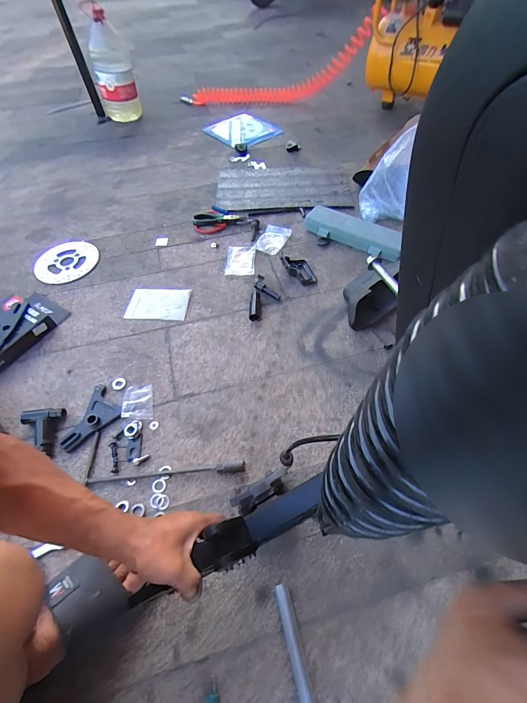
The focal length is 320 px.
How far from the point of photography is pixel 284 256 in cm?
87.0

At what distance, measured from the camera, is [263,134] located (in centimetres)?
129.0

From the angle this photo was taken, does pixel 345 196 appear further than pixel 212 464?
Yes

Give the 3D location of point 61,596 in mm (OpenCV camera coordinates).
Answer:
(-267, 324, 421)

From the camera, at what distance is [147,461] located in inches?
23.03

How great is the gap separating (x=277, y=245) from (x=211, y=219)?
0.235 meters

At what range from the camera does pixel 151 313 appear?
2.548ft

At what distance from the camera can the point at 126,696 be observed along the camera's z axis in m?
0.420

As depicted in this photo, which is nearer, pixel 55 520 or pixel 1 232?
pixel 55 520

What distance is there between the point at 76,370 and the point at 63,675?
49.2 centimetres

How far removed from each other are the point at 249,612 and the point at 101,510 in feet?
0.940

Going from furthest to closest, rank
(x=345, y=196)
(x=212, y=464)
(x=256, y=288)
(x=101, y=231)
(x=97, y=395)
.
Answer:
(x=345, y=196) > (x=101, y=231) > (x=256, y=288) > (x=97, y=395) > (x=212, y=464)

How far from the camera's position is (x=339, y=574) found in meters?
0.487

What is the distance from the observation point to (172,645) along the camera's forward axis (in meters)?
0.446

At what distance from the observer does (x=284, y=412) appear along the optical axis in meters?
0.631

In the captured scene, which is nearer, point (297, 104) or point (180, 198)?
point (180, 198)

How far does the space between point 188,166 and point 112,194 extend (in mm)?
294

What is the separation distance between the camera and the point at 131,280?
0.834 m

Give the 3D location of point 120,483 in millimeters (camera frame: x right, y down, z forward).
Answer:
(-252, 233, 563)

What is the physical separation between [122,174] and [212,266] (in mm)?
574

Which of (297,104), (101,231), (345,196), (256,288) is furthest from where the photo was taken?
(297,104)

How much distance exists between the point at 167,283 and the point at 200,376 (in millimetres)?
300

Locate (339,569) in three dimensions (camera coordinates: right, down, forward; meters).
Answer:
(0.117, 0.336, 0.490)
